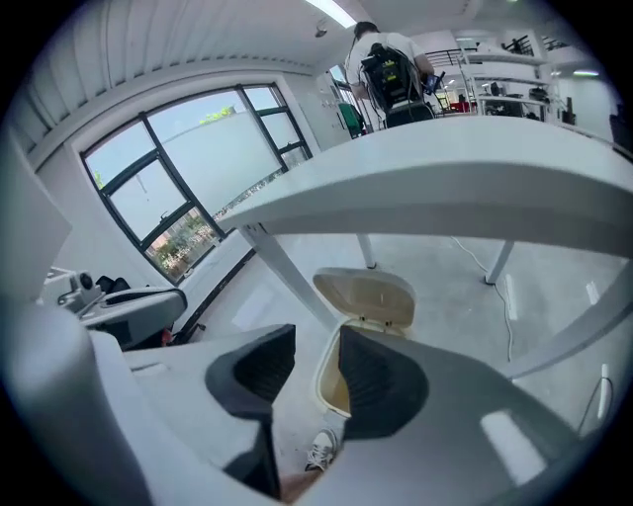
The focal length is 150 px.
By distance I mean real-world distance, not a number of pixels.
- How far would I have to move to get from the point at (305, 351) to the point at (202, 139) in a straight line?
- About 2.684 meters, straight-line.
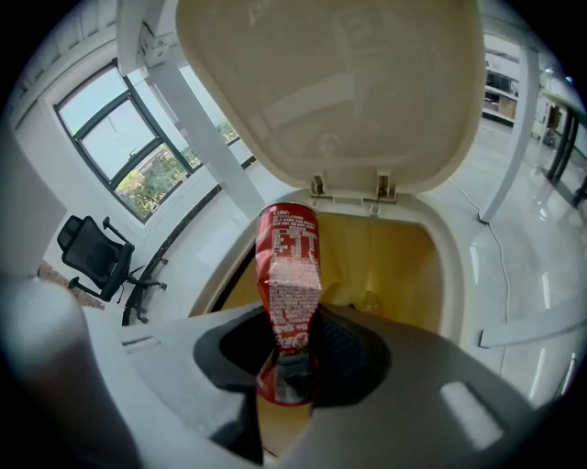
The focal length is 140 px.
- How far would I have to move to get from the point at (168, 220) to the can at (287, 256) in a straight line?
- About 1.880 meters, straight-line.
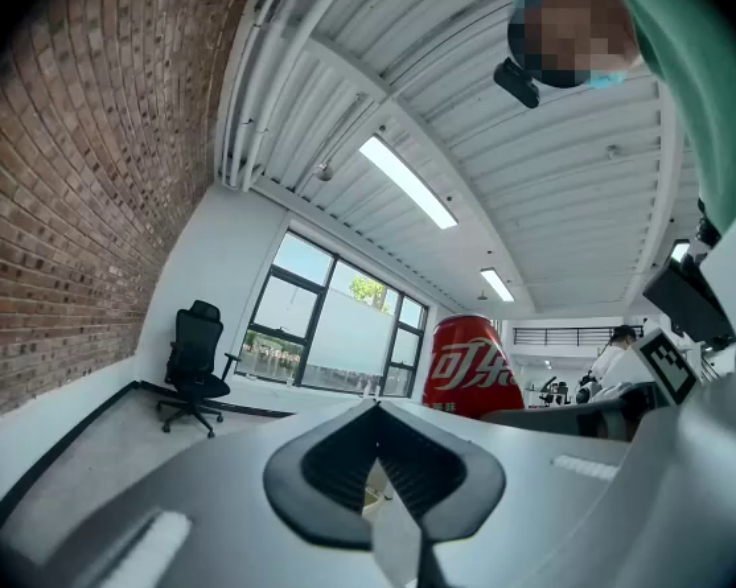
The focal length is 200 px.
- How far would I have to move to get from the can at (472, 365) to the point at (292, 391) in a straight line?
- About 2.712 meters, straight-line.
